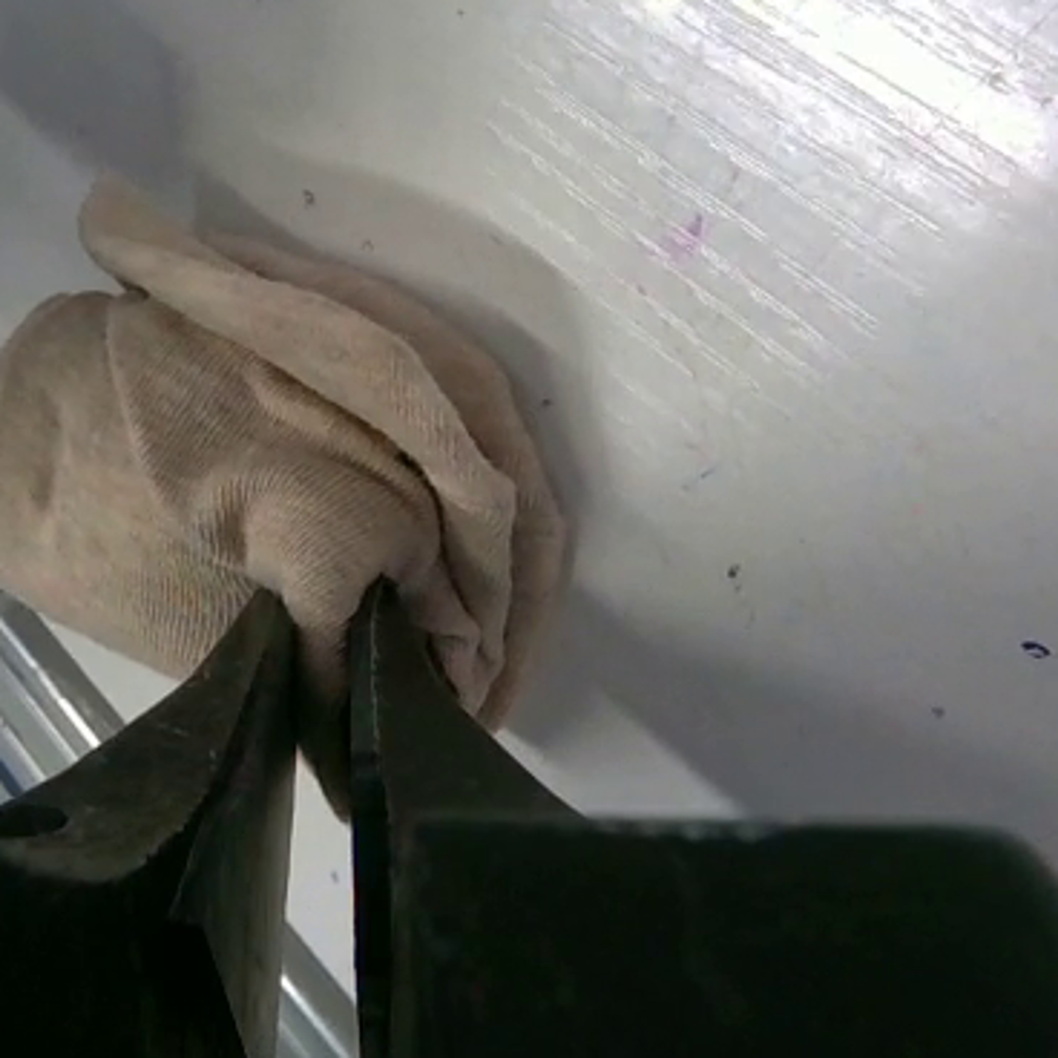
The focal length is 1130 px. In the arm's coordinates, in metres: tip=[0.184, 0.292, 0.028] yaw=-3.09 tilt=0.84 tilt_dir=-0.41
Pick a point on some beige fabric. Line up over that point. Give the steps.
Beige fabric: at (242, 424)
Going straight down, the gripper lands at: (435, 546)
Error right in the image: about -0.012 m
Error up in the image: about 0.024 m
Image right, in the arm's axes = (cos(yaw), sin(yaw)) = (cos(-3.09), sin(-3.09)) = (-0.999, -0.052)
Image up, in the arm's axes = (-sin(yaw), cos(yaw)) = (0.052, -0.999)
Move = error right * image right + error up * image up = -0.012 * (-0.999, -0.052) + 0.024 * (0.052, -0.999) = (0.013, -0.023) m
Goal = tip + move = (0.184, 0.292) + (0.013, -0.023) = (0.197, 0.269) m
Length of the move = sqrt(0.013^2 + (-0.023)^2) = 0.026 m
Lined up already (within 0.02 m)? 0.026 >= 0.02, so no
